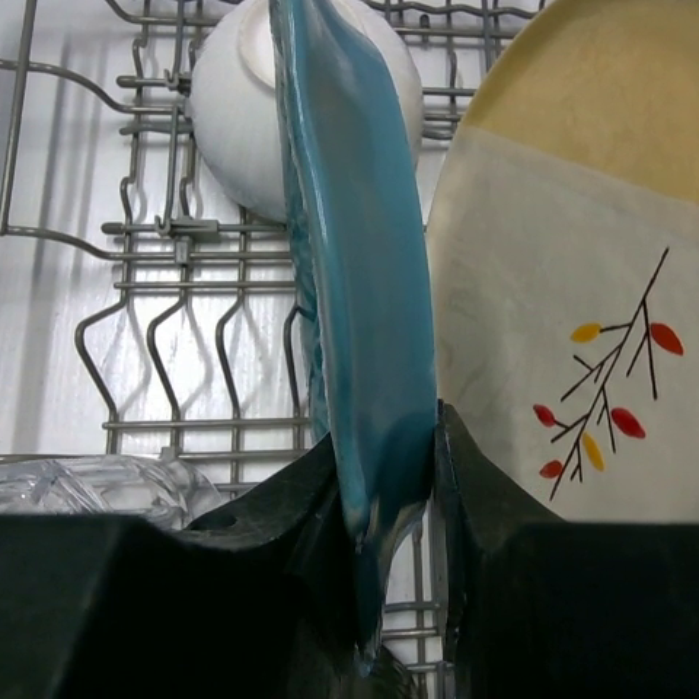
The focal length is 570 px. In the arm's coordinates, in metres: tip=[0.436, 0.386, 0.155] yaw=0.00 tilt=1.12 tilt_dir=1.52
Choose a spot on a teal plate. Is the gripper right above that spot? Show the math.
Teal plate: at (350, 185)
Going straight down, the gripper lands at: (401, 417)
Offset right in the image ≈ -0.014 m
Offset up in the image ≈ 0.035 m
Image right, in the arm's axes = (cos(yaw), sin(yaw)) = (cos(0.00), sin(0.00)) = (1.000, 0.000)
Image up, in the arm's axes = (-sin(yaw), cos(yaw)) = (0.000, 1.000)
Move = offset right × image right + offset up × image up = -0.014 × (1.000, 0.000) + 0.035 × (0.000, 1.000) = (-0.014, 0.035) m
Target = tip + move = (0.436, 0.386) + (-0.014, 0.035) = (0.422, 0.421) m
Length of the move = √((-0.014)² + 0.035²) = 0.038 m
Lined up (within 0.02 m)? 0.038 ≥ 0.02, so no
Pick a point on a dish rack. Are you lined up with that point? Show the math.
Dish rack: at (188, 262)
Going straight down, the gripper lands at: (401, 417)
Offset right in the image ≈ -0.102 m
Offset up in the image ≈ 0.094 m
Image right, in the arm's axes = (cos(yaw), sin(yaw)) = (cos(0.00), sin(0.00)) = (1.000, 0.000)
Image up, in the arm's axes = (-sin(yaw), cos(yaw)) = (0.000, 1.000)
Move = offset right × image right + offset up × image up = -0.102 × (1.000, 0.000) + 0.094 × (0.000, 1.000) = (-0.102, 0.094) m
Target = tip + move = (0.436, 0.386) + (-0.102, 0.094) = (0.334, 0.480) m
Length of the move = √((-0.102)² + 0.094²) = 0.139 m
Lined up (within 0.02 m)? 0.139 ≥ 0.02, so no
